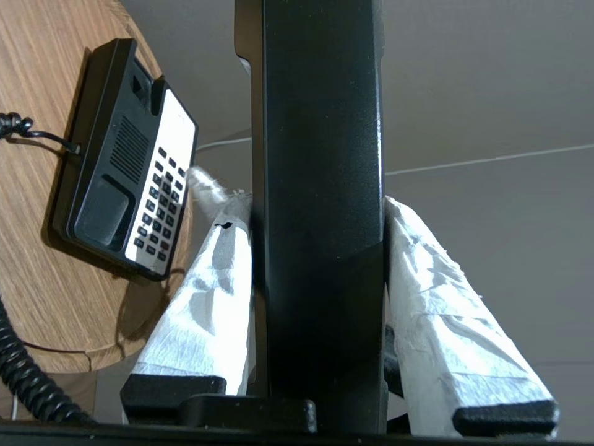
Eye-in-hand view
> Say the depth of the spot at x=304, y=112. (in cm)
about 11.6 cm
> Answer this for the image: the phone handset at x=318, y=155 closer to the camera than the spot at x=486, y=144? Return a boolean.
true
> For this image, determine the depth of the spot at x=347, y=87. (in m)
about 0.116 m
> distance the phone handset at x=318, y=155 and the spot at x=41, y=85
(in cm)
about 33.4 cm
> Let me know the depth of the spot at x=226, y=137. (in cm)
about 92.9 cm
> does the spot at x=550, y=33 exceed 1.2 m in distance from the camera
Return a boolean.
false
